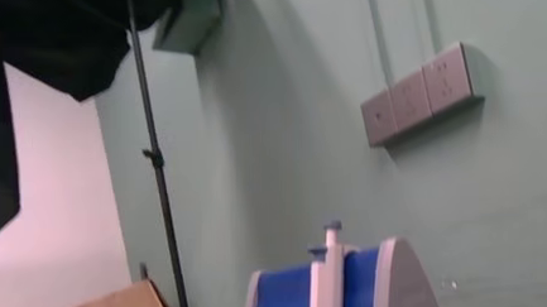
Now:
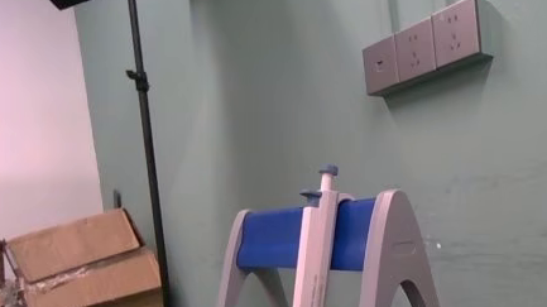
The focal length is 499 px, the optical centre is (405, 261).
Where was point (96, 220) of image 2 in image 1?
[124, 293]
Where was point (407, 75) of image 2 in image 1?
[405, 124]
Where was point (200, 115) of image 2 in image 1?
[214, 183]
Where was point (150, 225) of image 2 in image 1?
[175, 293]
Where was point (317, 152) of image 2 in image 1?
[326, 207]
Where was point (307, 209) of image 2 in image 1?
[315, 264]
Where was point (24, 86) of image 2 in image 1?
[53, 174]
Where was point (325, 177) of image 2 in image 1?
[329, 232]
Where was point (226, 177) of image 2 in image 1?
[244, 239]
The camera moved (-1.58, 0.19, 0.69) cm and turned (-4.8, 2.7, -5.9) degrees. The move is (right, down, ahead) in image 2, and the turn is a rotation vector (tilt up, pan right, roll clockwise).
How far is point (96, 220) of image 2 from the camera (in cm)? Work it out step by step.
In image 1: (124, 293)
Lens distortion: small
Corrected for the turn = (124, 293) rotated by (4.8, -2.7, 5.9) degrees = (92, 220)
Shift in x = 92 - 96 = -4 px, too small to triangulate
Depth by eye ≈ 168.5 cm
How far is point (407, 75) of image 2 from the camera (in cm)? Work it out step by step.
In image 1: (405, 124)
Lens distortion: small
Corrected for the turn = (405, 124) rotated by (4.8, -2.7, 5.9) degrees = (398, 77)
Shift in x = 398 - 407 = -9 px, too small to triangulate
Depth by eye ≈ 84.9 cm
